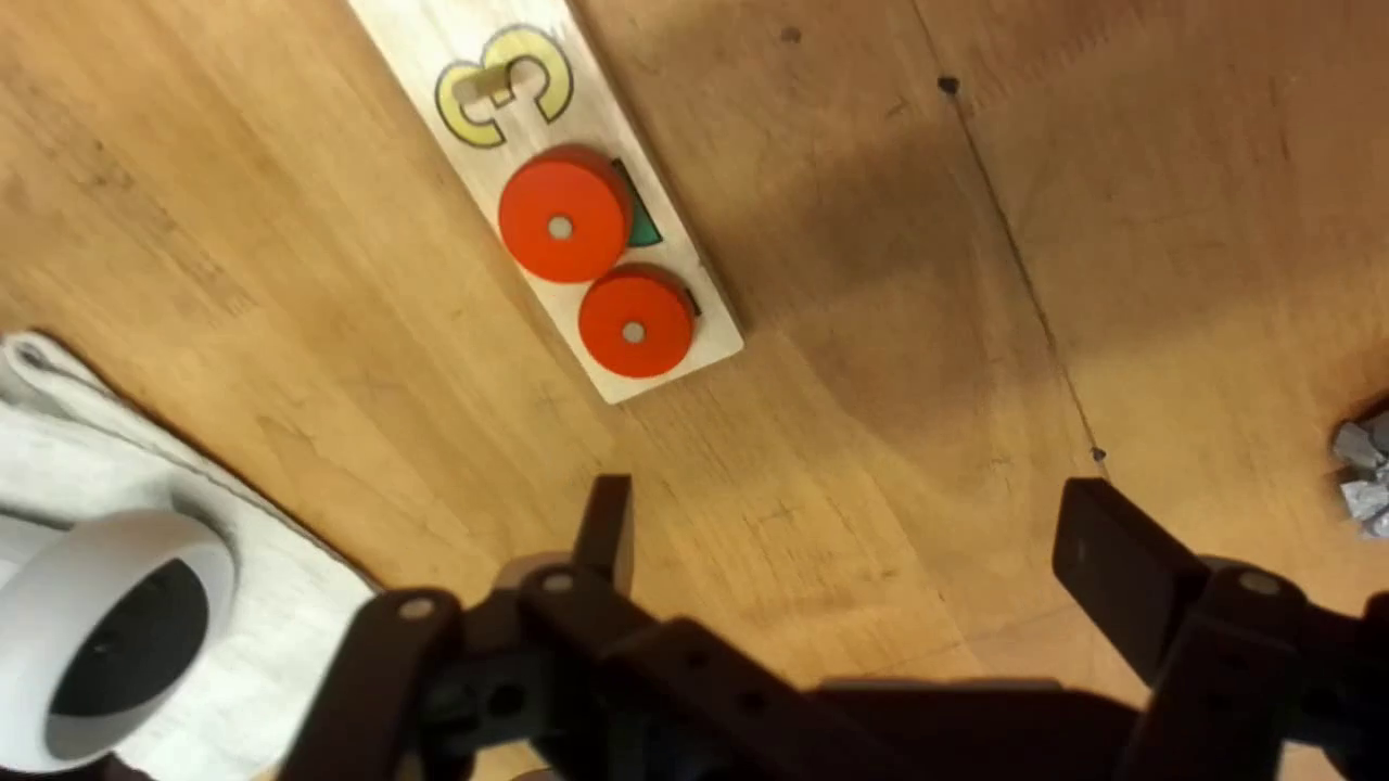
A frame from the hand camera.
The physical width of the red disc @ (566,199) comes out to 38 mm.
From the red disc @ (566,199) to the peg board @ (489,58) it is 45 mm.
